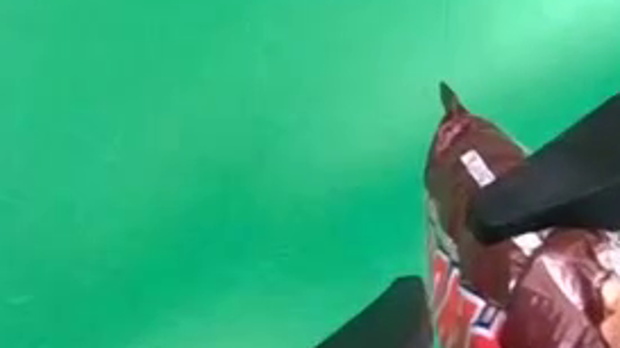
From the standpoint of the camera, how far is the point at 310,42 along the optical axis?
0.315m

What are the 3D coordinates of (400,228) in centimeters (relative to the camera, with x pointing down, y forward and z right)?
(2.3, 31.8, 4.0)

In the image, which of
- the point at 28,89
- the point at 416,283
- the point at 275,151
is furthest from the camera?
the point at 275,151

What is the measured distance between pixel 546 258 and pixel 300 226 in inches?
7.89

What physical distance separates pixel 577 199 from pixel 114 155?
0.675 feet

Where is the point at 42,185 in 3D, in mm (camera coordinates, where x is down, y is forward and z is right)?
(4, 275, -88)

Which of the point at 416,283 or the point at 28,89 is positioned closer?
the point at 416,283

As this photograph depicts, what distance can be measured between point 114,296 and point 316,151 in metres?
0.094

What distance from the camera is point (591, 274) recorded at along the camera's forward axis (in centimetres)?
10.2

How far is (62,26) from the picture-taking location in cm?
28.4

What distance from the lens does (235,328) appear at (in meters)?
0.290

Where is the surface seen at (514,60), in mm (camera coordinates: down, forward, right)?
(-55, 350, 99)

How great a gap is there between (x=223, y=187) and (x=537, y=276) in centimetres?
20.1

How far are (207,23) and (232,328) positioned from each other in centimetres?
11.7

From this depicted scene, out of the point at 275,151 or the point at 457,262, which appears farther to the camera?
the point at 275,151

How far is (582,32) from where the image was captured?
36.8 cm

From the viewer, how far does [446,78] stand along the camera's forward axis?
0.336 metres

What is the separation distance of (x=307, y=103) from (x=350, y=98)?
0.76 inches

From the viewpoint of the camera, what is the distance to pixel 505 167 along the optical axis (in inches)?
5.03

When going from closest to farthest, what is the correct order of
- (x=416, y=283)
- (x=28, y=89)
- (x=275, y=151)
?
1. (x=416, y=283)
2. (x=28, y=89)
3. (x=275, y=151)

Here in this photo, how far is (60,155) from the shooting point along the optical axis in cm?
27.8

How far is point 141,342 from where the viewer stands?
279 mm
